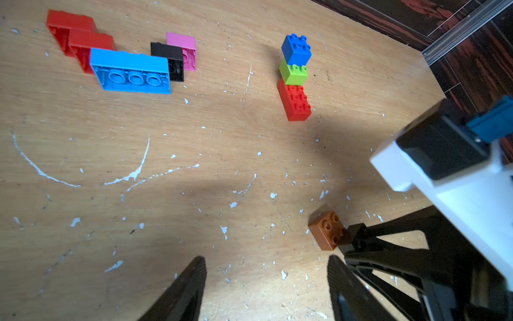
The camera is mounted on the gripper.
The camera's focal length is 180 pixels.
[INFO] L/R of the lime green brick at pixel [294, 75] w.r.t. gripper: right
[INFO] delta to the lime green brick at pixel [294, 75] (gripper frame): 4.7cm right, then 7.6cm up, then 21.9cm forward
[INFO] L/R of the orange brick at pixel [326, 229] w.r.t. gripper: right
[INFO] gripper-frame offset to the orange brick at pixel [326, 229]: 7.4cm right, then 6.9cm down, then 8.9cm forward
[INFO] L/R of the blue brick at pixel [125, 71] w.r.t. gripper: left
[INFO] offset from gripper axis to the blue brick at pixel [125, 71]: 14.0cm left, then 8.2cm up
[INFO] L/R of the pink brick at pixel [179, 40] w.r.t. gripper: left
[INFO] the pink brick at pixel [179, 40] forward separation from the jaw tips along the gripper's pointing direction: 18.4cm
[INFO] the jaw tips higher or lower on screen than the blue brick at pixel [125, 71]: lower
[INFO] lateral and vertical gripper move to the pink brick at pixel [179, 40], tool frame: 9.7cm left, then 11.2cm up
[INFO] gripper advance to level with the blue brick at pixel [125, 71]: 14.2cm
